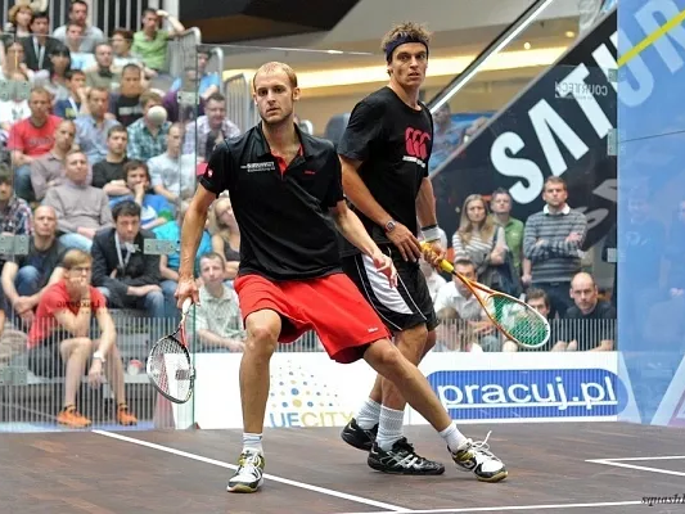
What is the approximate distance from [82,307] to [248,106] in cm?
264

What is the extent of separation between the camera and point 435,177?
1618cm

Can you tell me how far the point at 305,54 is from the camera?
15.4 m

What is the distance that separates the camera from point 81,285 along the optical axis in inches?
530

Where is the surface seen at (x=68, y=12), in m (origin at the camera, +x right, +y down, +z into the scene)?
(-2.34, -2.09, 20.16)

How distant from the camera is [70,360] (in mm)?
13156

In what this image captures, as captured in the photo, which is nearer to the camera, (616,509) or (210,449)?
(616,509)

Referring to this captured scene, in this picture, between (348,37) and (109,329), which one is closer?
(109,329)

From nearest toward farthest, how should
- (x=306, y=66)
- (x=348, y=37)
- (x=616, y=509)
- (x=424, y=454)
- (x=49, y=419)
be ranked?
(x=616, y=509) < (x=424, y=454) < (x=49, y=419) < (x=306, y=66) < (x=348, y=37)

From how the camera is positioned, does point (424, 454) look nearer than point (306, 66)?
Yes

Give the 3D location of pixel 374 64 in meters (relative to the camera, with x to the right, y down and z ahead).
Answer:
(0.21, -1.25, 15.37)

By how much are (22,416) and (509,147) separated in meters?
4.87

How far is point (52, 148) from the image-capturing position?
47.4 ft

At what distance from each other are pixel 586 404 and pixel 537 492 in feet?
20.6

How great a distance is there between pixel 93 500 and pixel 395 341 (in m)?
2.26

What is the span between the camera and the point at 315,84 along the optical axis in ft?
50.0

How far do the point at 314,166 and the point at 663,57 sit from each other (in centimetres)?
528

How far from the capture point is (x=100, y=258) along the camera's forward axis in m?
13.9

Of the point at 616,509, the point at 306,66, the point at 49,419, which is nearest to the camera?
the point at 616,509

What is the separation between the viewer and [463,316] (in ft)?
48.8

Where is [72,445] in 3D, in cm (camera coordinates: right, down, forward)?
(-126, 88, 1106)

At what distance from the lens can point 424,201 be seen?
1008cm

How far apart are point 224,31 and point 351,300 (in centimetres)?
2067
